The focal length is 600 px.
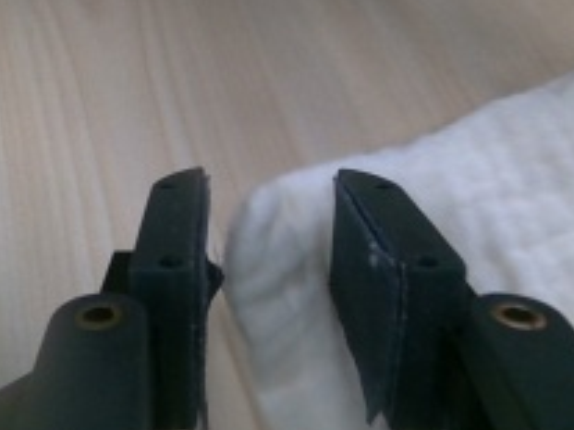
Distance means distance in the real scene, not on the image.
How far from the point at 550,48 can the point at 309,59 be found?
54mm

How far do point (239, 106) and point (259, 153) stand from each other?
14 mm

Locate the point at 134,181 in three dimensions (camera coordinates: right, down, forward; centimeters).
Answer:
(-3.5, -0.8, 13.6)

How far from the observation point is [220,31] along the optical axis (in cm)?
15.2

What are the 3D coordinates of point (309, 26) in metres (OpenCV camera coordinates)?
(0.005, -0.047, 0.149)

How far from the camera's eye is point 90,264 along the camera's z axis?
5.05 inches

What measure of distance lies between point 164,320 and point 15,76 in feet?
0.37

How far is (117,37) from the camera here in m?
0.16

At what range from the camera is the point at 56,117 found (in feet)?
0.48

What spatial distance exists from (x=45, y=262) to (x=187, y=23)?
0.234 ft

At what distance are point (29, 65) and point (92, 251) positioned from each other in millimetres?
62

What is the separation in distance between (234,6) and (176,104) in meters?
0.03

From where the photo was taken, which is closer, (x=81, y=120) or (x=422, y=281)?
(x=422, y=281)

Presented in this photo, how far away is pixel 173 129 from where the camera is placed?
0.14 metres

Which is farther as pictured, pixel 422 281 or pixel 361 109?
pixel 361 109

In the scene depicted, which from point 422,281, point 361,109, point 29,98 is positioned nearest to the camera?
point 422,281

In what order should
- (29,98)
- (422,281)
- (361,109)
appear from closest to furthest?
1. (422,281)
2. (361,109)
3. (29,98)

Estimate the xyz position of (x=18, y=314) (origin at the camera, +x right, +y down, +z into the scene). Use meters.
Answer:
(-0.058, 0.022, 0.125)

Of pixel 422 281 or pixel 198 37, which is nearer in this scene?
pixel 422 281

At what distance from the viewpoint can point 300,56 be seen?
0.15m

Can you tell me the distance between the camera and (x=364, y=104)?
128 mm

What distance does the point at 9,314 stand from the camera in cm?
12.6

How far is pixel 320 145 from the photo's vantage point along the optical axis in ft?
0.40
